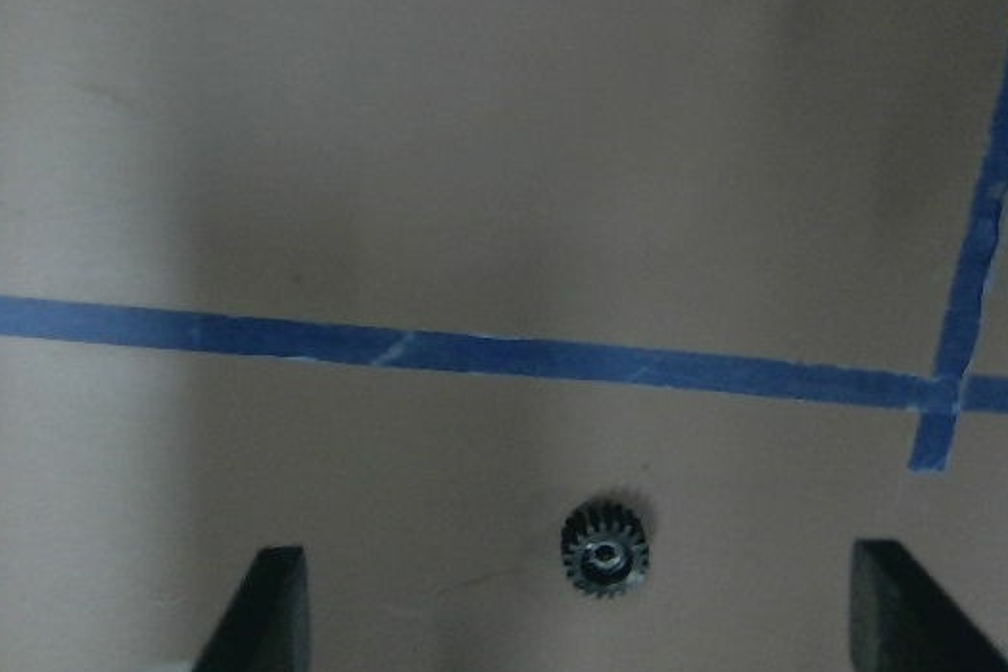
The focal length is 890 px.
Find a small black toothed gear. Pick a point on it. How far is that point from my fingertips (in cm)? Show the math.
Where the fingertips would meet: at (573, 560), depth ≈ 16.0 cm
Small black toothed gear: at (603, 546), depth ≈ 22.3 cm
Ahead = object depth − fingertip depth = 22.3 − 16.0 = 6.3 cm
Right of the fingertips ≈ 1.2 cm
Down from the fingertips ≈ 1.9 cm
Straight-line distance = √(ahead² + right² + down²) = √(6.3² + 1.2² + 1.9²) = 6.7 cm
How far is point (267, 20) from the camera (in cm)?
19.2
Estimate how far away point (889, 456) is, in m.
0.223
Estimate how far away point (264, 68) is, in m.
0.195
